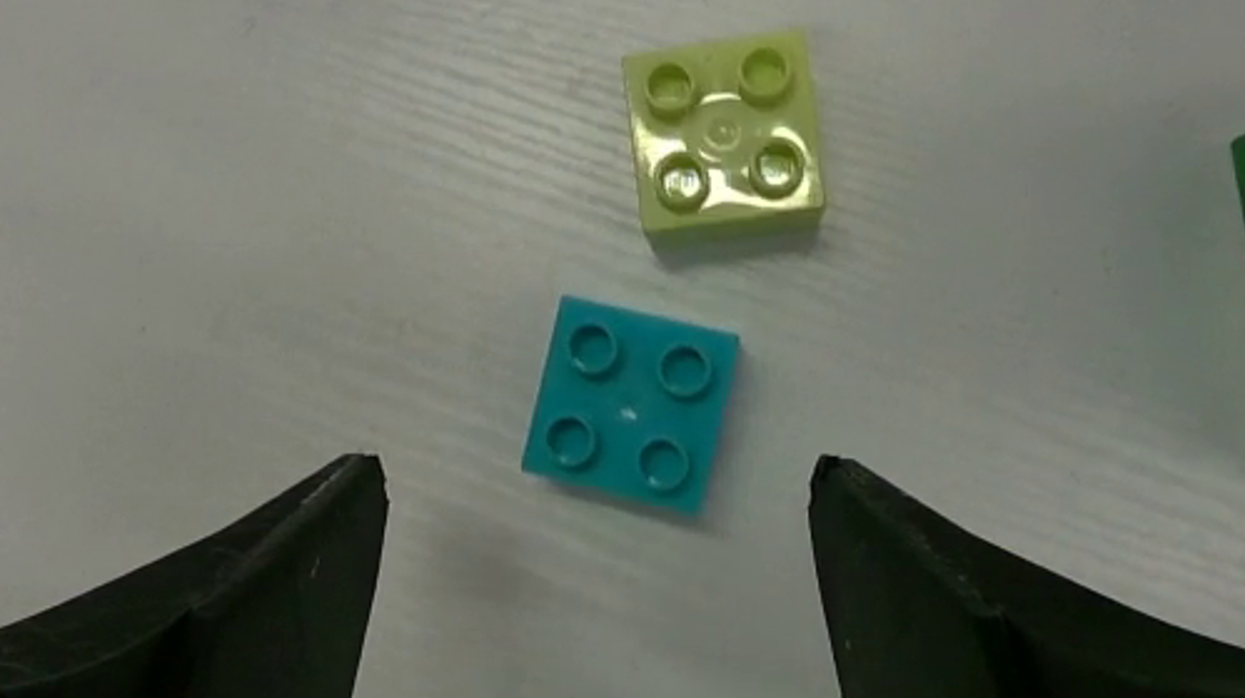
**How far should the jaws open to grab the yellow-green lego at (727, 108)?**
Approximately 3.0 centimetres.

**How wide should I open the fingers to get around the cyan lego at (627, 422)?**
About 3.1 centimetres, judging by the image.

